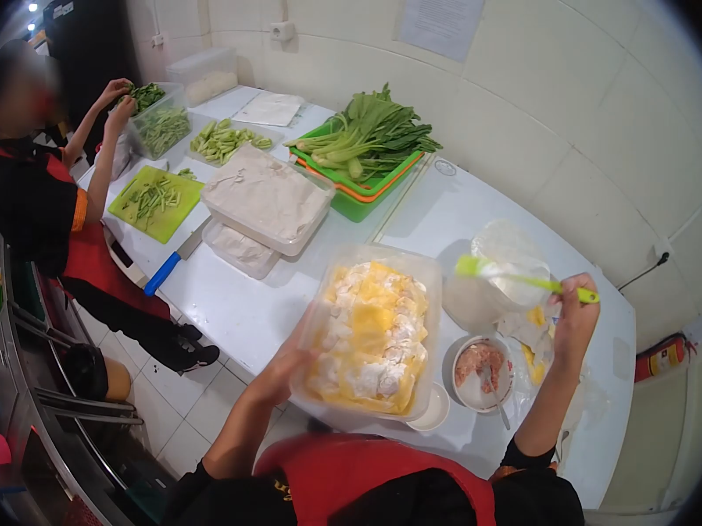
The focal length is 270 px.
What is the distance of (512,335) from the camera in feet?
1.746

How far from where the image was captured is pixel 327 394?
0.306m

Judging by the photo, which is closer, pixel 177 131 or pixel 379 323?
pixel 379 323

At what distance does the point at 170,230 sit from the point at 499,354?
813mm

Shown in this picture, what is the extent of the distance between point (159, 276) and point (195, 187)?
27.8 centimetres

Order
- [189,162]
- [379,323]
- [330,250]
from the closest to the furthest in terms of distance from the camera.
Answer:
[379,323] → [330,250] → [189,162]

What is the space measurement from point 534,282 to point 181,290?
64.3 centimetres

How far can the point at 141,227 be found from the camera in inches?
22.11

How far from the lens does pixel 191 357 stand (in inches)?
47.15

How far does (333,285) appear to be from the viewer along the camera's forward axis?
407mm

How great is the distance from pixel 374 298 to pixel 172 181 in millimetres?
679

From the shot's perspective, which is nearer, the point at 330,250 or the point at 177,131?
the point at 330,250

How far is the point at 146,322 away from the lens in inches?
46.40

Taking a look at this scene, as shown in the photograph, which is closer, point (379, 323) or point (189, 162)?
point (379, 323)

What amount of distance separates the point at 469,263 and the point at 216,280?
1.638 ft

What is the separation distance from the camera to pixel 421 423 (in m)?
0.414

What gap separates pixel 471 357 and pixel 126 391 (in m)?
1.768

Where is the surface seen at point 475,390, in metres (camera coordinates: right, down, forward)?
(0.253, 0.256, 0.462)

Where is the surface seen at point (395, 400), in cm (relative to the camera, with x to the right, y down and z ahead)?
(5.5, 16.9, 29.9)

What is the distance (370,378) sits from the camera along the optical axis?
0.304 m

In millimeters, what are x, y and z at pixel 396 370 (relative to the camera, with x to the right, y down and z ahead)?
(56, 131, 310)

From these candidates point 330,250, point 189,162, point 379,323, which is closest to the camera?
point 379,323

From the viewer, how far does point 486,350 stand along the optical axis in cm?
46.4
